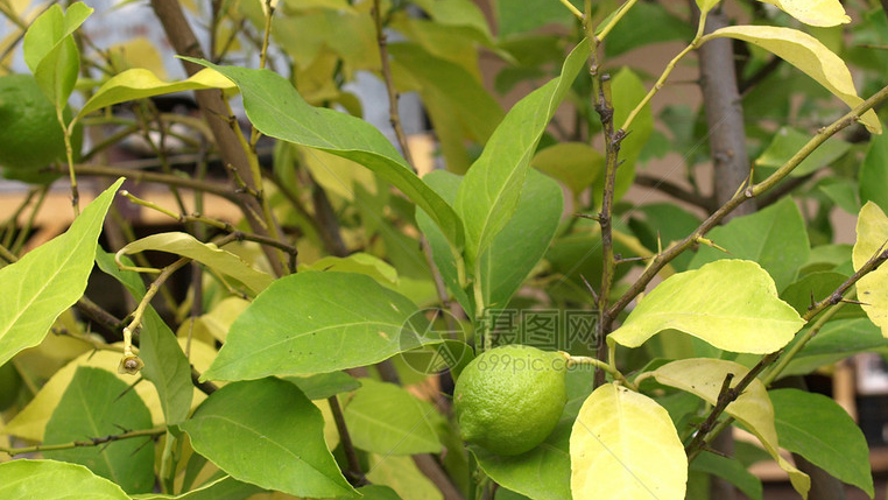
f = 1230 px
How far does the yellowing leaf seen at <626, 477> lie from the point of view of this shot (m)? 0.476
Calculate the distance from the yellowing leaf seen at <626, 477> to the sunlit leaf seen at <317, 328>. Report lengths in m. 0.145
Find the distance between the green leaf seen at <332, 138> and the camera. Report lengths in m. 0.531
